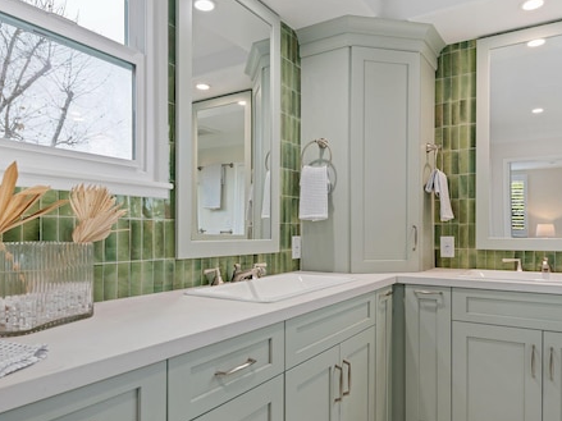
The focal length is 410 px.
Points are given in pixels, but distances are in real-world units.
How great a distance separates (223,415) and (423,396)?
4.80ft

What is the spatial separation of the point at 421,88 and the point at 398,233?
2.92ft

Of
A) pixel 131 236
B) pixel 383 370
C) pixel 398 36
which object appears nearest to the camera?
pixel 131 236

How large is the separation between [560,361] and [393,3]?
6.91 feet

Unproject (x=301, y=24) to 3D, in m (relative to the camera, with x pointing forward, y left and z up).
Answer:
(2.50, -0.12, 1.10)

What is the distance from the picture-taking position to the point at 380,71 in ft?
8.02

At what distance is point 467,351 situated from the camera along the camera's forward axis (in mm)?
2016

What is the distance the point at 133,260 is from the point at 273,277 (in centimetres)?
82

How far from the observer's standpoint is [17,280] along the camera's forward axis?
38.7 inches

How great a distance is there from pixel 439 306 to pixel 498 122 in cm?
127

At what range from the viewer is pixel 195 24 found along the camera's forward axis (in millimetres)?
1884

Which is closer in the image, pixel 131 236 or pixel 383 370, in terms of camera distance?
pixel 131 236

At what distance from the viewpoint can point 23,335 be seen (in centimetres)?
95

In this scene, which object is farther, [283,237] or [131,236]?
[283,237]

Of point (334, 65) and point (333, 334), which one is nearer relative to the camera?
point (333, 334)

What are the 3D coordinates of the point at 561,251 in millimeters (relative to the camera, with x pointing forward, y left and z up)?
(2345, -1629, -240)

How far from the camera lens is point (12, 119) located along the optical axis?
1262 mm

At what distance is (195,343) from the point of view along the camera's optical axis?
0.97m

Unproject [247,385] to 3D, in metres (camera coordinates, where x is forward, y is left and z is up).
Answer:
(1.15, 0.09, -0.49)

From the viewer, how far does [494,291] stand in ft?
6.45

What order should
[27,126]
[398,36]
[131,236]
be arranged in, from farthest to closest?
[398,36] > [131,236] > [27,126]

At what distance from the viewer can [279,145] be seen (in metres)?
2.37

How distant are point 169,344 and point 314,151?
182cm
